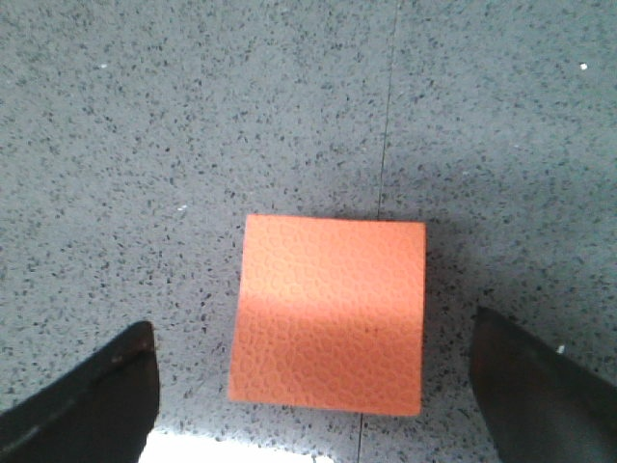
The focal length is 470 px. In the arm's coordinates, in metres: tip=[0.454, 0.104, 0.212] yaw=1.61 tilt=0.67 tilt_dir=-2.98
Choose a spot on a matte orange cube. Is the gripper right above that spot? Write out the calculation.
Matte orange cube: pixel (330, 313)
Going straight down, the gripper lands at: (328, 355)
Offset right in the picture: about 0.001 m
Offset up in the picture: about 0.013 m
Picture right, in the arm's axes = (cos(yaw), sin(yaw)) = (cos(1.61), sin(1.61)) = (-0.039, 0.999)
Picture up, in the arm's axes = (-sin(yaw), cos(yaw)) = (-0.999, -0.039)
Move = offset right * picture right + offset up * picture up = 0.001 * (-0.039, 0.999) + 0.013 * (-0.999, -0.039) = (-0.013, 0.000) m
Target = tip + move = (0.454, 0.104) + (-0.013, 0.000) = (0.441, 0.104) m
Distance to move = sqrt((-0.013)^2 + 0.000^2) = 0.013 m
Lined up (within 0.02 m)? 0.013 < 0.02, so yes
